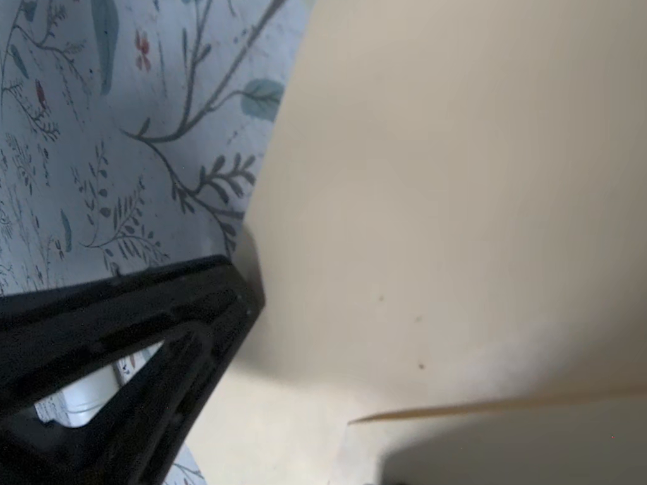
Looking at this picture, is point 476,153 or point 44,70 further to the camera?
point 44,70

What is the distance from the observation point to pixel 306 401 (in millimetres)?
109

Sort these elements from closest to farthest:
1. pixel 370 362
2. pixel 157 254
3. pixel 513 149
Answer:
pixel 513 149, pixel 370 362, pixel 157 254

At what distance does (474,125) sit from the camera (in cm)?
5.9

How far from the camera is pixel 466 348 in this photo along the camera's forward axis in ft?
0.221

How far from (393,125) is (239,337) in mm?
65

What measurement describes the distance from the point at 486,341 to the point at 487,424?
1.4 cm

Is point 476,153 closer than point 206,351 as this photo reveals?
Yes

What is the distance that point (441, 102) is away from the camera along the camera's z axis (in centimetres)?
6.2

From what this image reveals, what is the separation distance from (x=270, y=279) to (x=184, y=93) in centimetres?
5.2

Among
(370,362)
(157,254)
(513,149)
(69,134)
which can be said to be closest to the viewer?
(513,149)

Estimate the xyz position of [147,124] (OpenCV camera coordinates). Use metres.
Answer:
(-0.052, -0.034, 0.143)

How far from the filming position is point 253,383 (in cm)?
12.8

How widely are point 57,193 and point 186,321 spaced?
0.589 feet

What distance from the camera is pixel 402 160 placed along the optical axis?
0.229 feet

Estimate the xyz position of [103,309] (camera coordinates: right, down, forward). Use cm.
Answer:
(-4.5, 1.3, 9.6)

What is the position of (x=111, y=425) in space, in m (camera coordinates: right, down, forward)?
(-0.052, 0.043, 0.113)

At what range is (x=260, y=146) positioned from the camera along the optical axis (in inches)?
3.99

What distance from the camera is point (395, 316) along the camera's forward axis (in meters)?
0.079

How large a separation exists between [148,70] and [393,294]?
0.328ft

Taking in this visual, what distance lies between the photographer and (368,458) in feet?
0.309

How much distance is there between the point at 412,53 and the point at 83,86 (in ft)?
0.499
